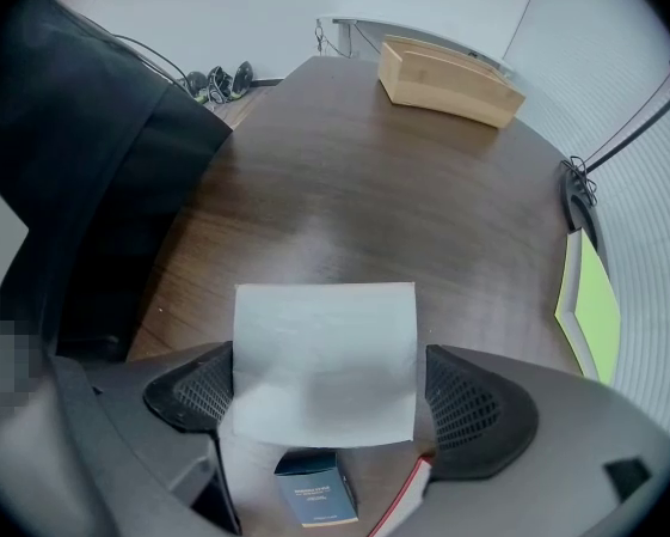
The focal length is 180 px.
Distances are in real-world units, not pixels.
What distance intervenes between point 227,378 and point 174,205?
0.196 m

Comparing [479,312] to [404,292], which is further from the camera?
[479,312]

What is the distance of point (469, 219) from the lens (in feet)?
0.527

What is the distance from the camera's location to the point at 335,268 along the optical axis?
0.484 feet

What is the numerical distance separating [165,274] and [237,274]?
0.088m

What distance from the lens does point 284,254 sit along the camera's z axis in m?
0.150

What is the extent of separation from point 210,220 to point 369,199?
0.160 m

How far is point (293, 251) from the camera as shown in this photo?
5.92 inches

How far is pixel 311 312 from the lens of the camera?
0.082 metres

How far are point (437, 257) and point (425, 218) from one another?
0.039m

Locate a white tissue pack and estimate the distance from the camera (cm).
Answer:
(326, 355), 7.9 cm

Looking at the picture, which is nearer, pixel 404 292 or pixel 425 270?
pixel 404 292

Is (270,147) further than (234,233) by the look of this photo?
Yes

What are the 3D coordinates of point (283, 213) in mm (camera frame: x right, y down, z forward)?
(-47, -51, 158)

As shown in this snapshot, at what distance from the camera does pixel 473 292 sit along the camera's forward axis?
144mm

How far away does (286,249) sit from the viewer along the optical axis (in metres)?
0.151

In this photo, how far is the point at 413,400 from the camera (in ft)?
0.246

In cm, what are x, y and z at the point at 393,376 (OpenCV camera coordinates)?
(2.8, 5.1, 7.8)
